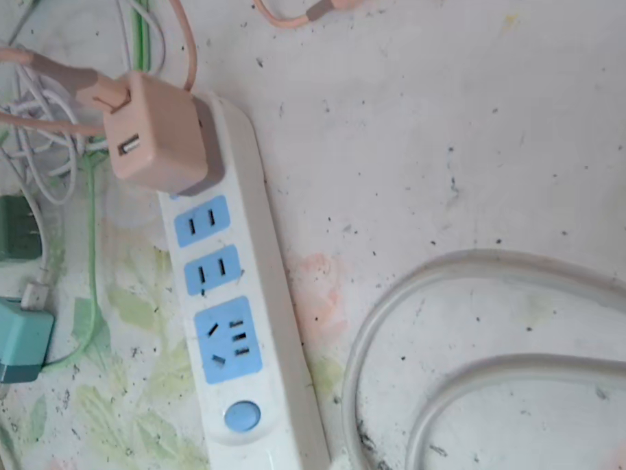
Would the plug @ (152, 130) go between two walls 90 mm apart?
yes
Which is closest to the camera between the plug @ (152, 130) and the teal charger @ (10, 344)?
the plug
